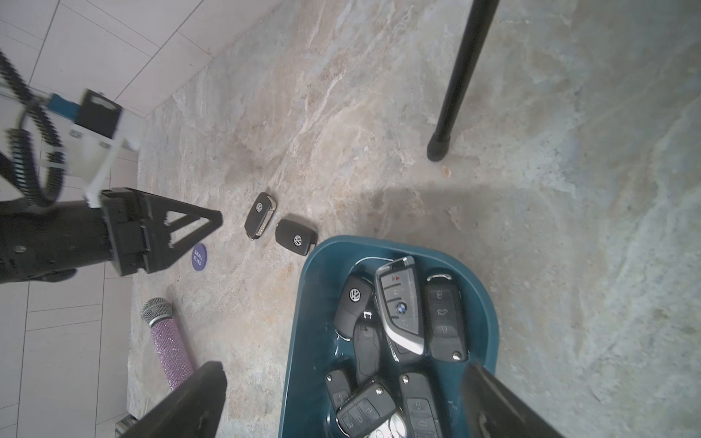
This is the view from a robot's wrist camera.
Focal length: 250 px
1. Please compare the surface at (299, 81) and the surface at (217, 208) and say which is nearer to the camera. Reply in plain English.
In the comparison between the surface at (299, 81) and the surface at (217, 208), the closer to the camera is the surface at (299, 81).
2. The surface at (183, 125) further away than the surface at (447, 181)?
yes
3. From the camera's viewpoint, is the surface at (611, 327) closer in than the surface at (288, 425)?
yes
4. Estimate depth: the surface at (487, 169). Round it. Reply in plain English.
Along the camera's viewing axis, the surface at (487, 169) is 22 cm out.
